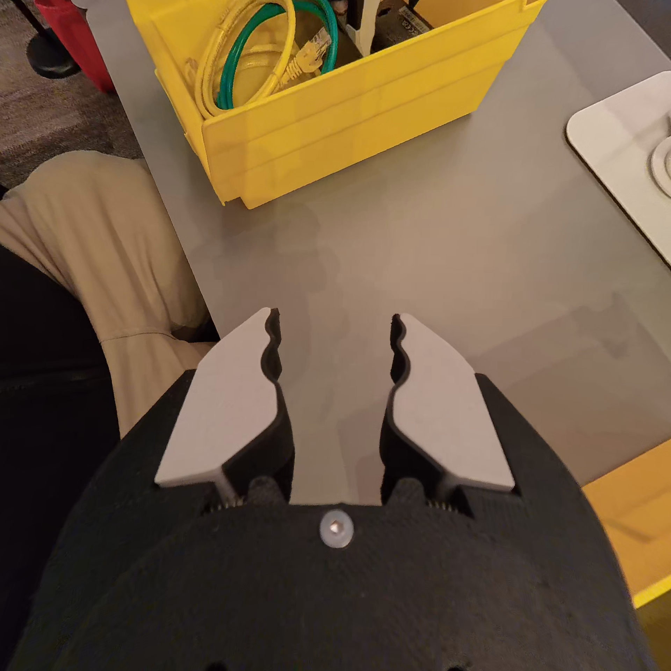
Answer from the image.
Taking 10 centimeters as the threshold, is the yellow plug at (308, 58) beyond it from the camera? Yes
What's the range from the camera to the grey table at (454, 261)? No need to be exact. Estimated at 27 centimeters.
what depth is the point at (359, 157) at
No need to be exact. About 28 centimeters.
